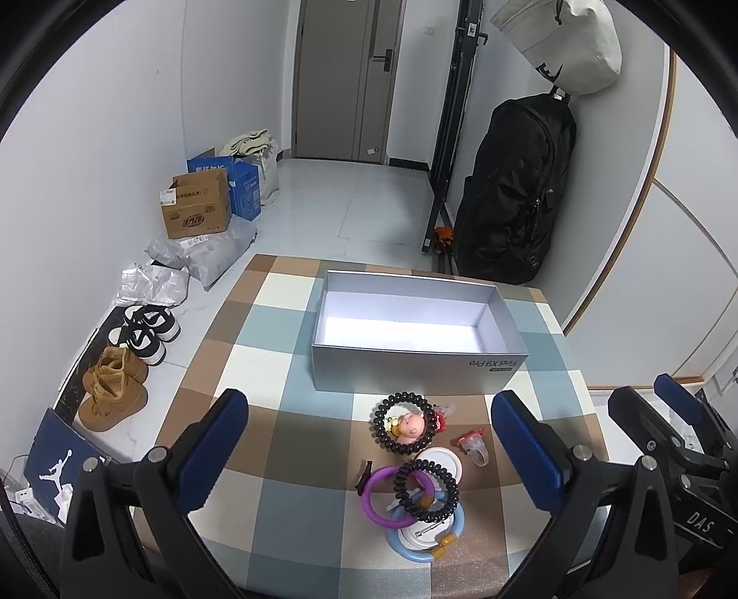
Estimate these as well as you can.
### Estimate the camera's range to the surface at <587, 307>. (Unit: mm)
423

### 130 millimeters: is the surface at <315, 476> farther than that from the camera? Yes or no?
yes

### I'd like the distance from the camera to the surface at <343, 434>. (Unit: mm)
220

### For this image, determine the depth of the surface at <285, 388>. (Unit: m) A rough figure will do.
0.24

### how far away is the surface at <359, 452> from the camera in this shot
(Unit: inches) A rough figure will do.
8

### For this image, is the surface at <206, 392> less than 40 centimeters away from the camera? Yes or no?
yes

